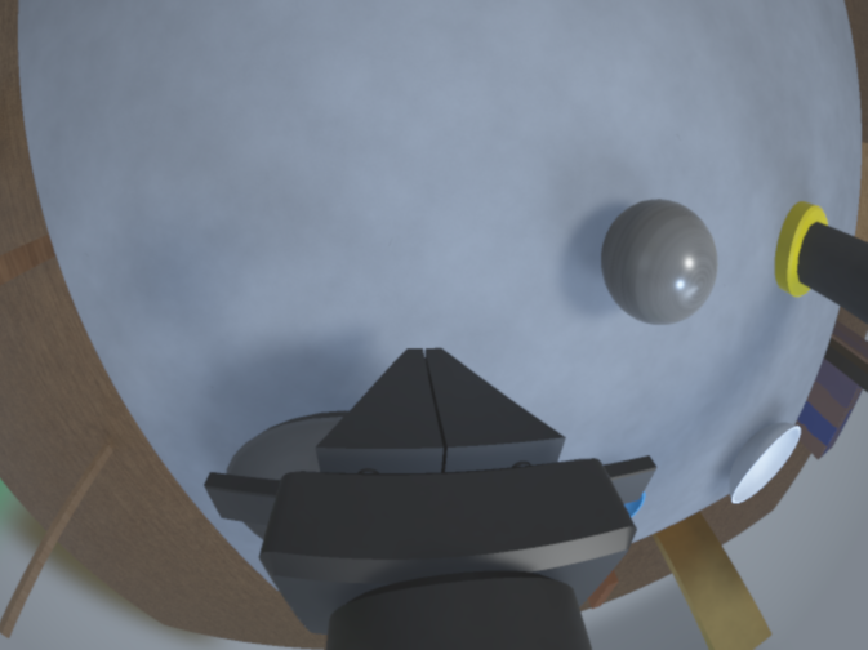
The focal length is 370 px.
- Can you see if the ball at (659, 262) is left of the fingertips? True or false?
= False
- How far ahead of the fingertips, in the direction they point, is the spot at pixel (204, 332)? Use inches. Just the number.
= 2.5
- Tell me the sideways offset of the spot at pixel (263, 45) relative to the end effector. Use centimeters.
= left by 7.9
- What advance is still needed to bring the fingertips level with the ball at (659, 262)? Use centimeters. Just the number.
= 0.9
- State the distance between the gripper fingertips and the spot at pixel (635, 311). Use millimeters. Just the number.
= 114
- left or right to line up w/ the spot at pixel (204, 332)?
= left
